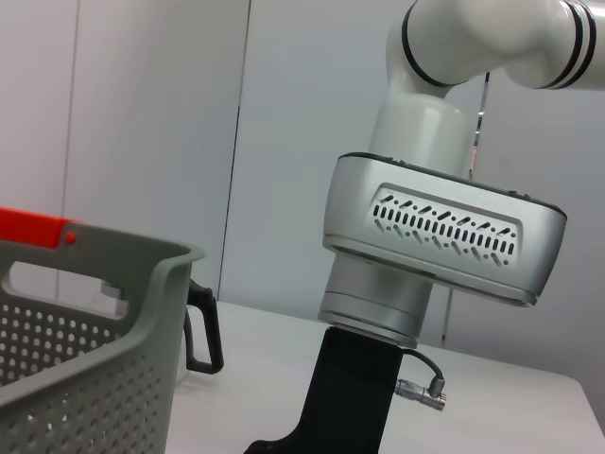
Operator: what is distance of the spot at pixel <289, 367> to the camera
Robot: The depth is 708 millimetres.
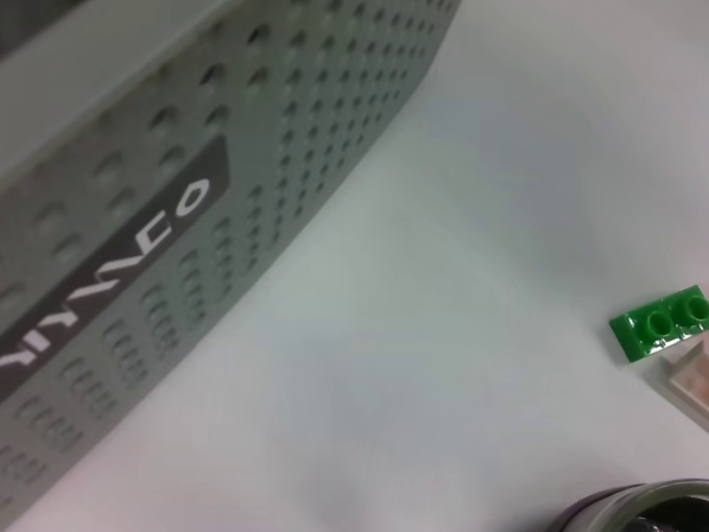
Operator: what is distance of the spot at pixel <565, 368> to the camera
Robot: The depth is 235 millimetres.
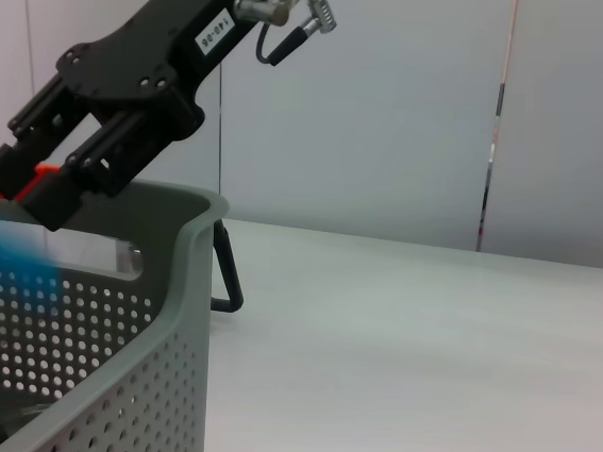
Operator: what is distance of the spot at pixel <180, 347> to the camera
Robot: The depth is 310 millimetres.
